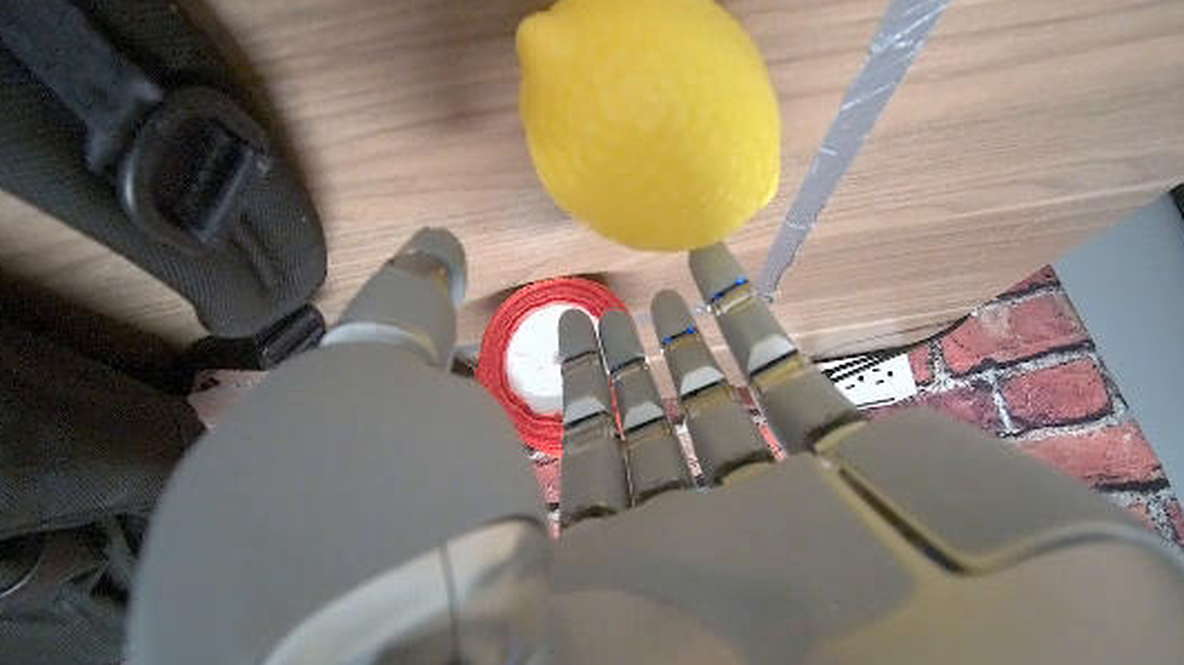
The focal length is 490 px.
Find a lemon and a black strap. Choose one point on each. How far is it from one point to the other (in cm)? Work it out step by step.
Lemon: pixel (648, 47), depth: about 10.6 cm
Black strap: pixel (134, 152), depth: about 10.3 cm
Offset across the image: about 11.0 cm
Depth offset = 10.6 - 10.3 = 0.3 cm
Total distance = sqrt(offset across the image^2 + depth offset^2) = sqrt(11.0^2 + 0.3^2) = 11.0 cm
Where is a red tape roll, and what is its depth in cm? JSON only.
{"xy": [579, 292], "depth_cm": 26.6}
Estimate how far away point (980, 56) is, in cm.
16.7
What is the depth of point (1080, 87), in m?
0.19
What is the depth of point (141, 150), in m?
0.10
